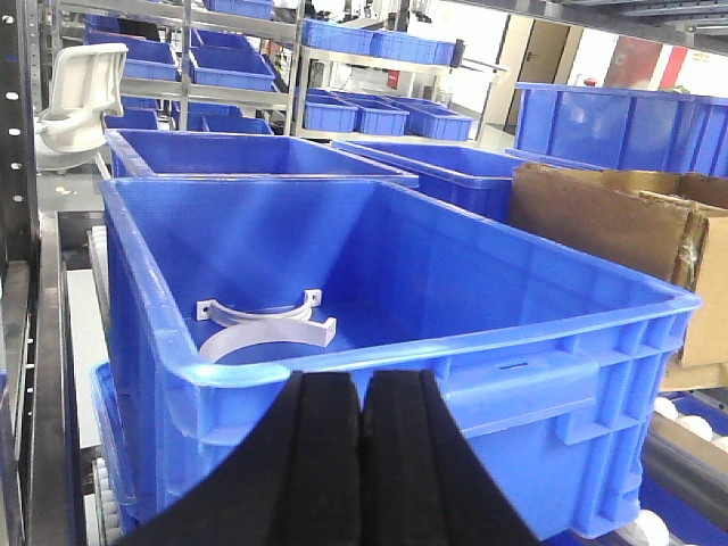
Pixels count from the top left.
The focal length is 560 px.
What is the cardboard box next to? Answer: a blue bin
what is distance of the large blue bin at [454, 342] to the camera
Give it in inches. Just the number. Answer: 10.4
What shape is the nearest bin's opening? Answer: rectangular
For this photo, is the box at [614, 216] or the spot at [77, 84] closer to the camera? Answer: box
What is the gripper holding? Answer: nothing visible
